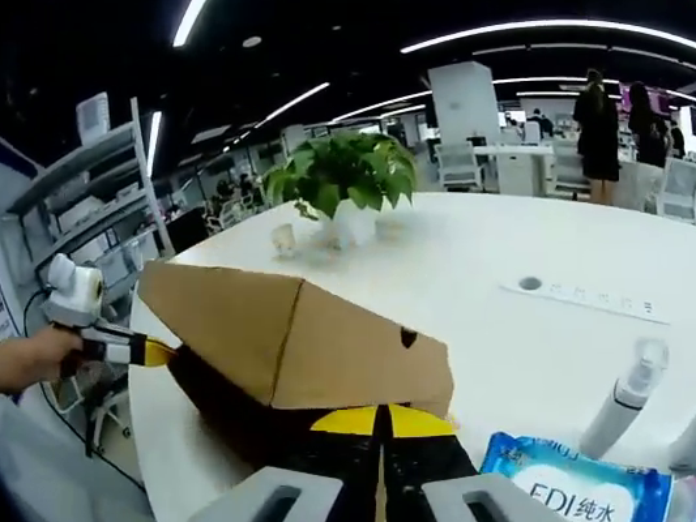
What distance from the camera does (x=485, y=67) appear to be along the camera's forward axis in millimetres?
4147

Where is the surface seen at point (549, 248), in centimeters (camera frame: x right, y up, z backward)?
(40.7, 3.1, -45.7)

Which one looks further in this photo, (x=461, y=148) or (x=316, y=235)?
(x=461, y=148)

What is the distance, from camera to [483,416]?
0.684 ft

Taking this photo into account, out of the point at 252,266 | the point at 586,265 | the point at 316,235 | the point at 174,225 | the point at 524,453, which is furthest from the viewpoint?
the point at 174,225

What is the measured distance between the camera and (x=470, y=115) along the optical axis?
4.513 m

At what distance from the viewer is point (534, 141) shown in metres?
3.911

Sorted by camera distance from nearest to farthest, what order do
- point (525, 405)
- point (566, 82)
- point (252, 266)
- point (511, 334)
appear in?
point (525, 405), point (511, 334), point (252, 266), point (566, 82)

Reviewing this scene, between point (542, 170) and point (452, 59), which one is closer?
point (542, 170)

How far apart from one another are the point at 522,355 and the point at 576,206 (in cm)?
68.5

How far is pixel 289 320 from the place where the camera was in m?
0.078

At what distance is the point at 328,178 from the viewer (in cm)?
59.2

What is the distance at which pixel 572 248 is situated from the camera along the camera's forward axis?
1.407 ft

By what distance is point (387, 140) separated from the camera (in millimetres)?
621

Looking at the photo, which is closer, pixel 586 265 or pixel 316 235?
pixel 586 265

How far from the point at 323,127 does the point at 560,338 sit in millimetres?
6536

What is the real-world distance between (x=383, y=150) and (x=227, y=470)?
0.665 metres

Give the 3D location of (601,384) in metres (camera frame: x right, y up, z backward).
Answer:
(0.259, -0.127, -0.174)

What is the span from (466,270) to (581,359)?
27.2 cm

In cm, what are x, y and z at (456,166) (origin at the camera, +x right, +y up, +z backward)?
(126.2, 114.9, -298.6)

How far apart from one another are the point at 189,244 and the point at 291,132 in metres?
4.589

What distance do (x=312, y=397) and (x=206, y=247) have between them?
140.0cm

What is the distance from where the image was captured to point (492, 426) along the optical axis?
0.642 feet
